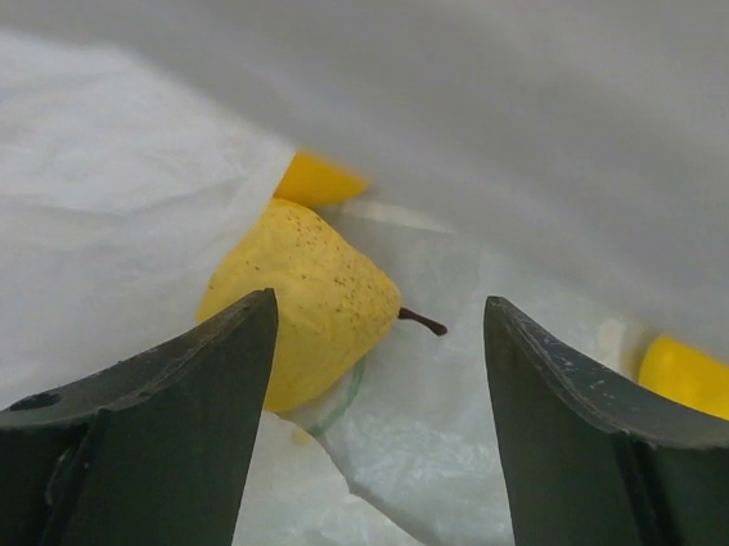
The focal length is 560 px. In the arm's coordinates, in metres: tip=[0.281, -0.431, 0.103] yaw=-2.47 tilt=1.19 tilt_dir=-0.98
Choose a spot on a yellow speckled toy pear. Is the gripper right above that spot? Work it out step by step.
Yellow speckled toy pear: pixel (301, 294)
Where the gripper would land: (363, 324)
Error right in the image ≈ -0.021 m
Error up in the image ≈ 0.008 m
Image right, in the arm's axes = (cos(yaw), sin(yaw)) = (cos(-2.47), sin(-2.47)) = (-0.783, -0.622)
Image up, in the arm's axes = (-sin(yaw), cos(yaw)) = (0.622, -0.783)
Move = error right × image right + error up × image up = -0.021 × (-0.783, -0.622) + 0.008 × (0.622, -0.783) = (0.021, 0.007) m
Target = tip + move = (0.281, -0.431) + (0.021, 0.007) = (0.302, -0.424) m
Distance to move = √(0.021² + 0.007²) = 0.022 m
Lined up (within 0.02 m)? 0.022 ≥ 0.02, so no
